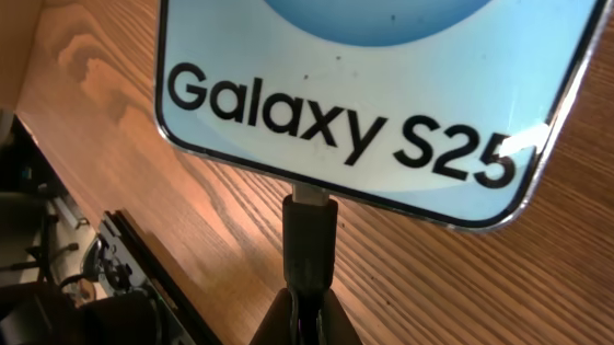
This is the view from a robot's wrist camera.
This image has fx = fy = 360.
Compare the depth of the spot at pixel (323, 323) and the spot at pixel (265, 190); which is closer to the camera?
The spot at pixel (323, 323).
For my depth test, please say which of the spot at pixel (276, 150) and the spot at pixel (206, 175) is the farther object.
The spot at pixel (206, 175).
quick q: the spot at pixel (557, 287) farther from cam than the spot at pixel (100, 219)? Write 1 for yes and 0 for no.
0
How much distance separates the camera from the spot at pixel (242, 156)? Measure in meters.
0.067 meters.
